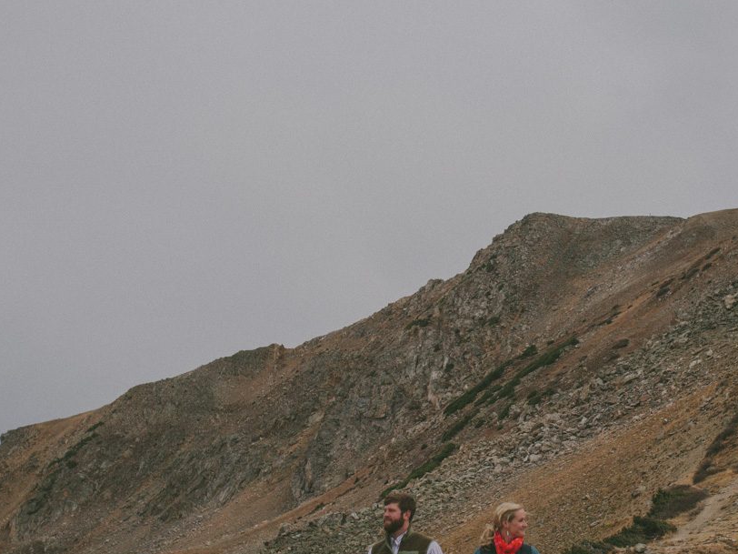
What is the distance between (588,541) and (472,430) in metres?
30.5

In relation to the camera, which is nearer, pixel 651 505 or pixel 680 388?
pixel 651 505

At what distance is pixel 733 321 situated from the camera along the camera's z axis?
41225 millimetres

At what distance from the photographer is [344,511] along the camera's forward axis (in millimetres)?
48816

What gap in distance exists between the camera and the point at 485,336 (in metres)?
73.2

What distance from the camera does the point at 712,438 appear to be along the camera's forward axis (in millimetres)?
27410

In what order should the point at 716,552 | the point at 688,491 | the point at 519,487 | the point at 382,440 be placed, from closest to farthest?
the point at 716,552 → the point at 688,491 → the point at 519,487 → the point at 382,440

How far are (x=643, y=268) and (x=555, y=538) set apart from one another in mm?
46429

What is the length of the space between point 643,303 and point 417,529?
2538cm

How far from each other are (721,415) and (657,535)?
34.3ft

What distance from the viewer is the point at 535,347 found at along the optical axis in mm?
64322

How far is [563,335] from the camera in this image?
208 ft

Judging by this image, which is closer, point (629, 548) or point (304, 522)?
point (629, 548)

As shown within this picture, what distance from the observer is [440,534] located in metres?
35.3

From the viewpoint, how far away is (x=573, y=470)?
33.1 meters

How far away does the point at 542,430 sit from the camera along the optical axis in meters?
42.7

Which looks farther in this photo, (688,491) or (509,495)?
(509,495)

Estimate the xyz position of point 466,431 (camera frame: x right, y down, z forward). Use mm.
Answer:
(6892, 10572, 52906)

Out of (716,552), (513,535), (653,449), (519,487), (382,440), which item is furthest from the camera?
(382,440)

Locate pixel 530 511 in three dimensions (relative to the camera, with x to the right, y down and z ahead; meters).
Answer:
(6.68, 9.56, 31.33)

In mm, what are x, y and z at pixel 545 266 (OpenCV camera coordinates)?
(18270, -922, 77679)

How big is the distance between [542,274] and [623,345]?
29.6 meters

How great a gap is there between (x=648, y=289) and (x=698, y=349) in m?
18.8
